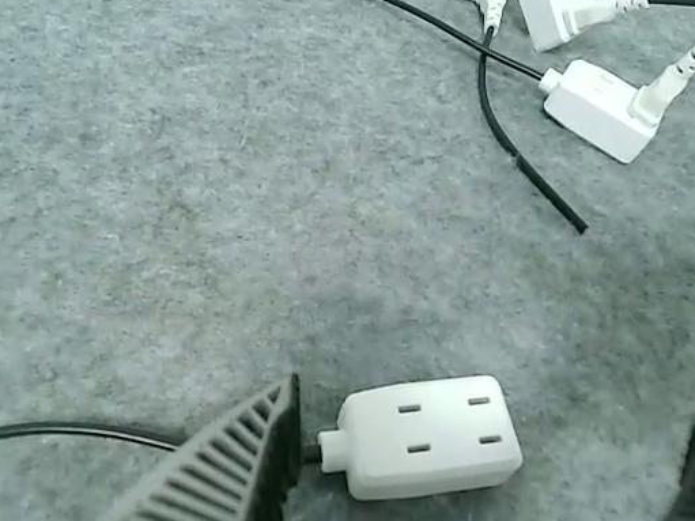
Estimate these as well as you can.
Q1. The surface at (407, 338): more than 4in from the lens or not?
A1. yes

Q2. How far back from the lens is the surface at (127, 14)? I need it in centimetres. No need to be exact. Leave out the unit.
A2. 28

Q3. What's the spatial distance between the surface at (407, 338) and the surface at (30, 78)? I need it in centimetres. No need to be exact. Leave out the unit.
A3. 18

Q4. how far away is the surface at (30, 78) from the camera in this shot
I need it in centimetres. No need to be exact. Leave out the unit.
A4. 25

